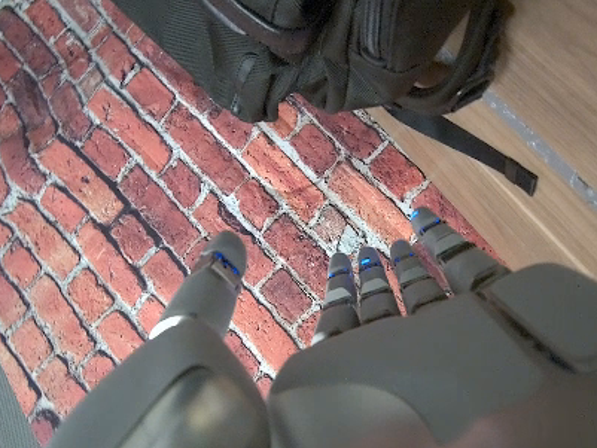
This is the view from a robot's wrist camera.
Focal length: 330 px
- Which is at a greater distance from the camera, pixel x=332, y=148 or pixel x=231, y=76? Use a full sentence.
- Between pixel x=332, y=148 and pixel x=231, y=76, the greater distance from the camera belongs to pixel x=332, y=148.
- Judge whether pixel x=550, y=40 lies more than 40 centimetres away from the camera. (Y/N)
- N
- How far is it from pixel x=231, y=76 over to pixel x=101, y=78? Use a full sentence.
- The actual distance between pixel x=231, y=76 and pixel x=101, y=78 is close to 58.3 centimetres.
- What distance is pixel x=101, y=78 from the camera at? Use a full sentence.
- From the lens, pixel x=101, y=78 is about 71.1 centimetres away.
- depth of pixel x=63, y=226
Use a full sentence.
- The distance from the camera to pixel x=63, y=226 is 71.2 centimetres.
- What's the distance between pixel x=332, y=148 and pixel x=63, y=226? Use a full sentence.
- Measured point to point, pixel x=332, y=148 and pixel x=63, y=226 are 55.7 centimetres apart.
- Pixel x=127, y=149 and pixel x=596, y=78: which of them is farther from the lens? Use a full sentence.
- Between pixel x=127, y=149 and pixel x=596, y=78, the object deeper in the scene is pixel x=127, y=149.
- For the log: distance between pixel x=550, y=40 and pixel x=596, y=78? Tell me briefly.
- Straight-line distance, pixel x=550, y=40 to pixel x=596, y=78: 3.4 centimetres.
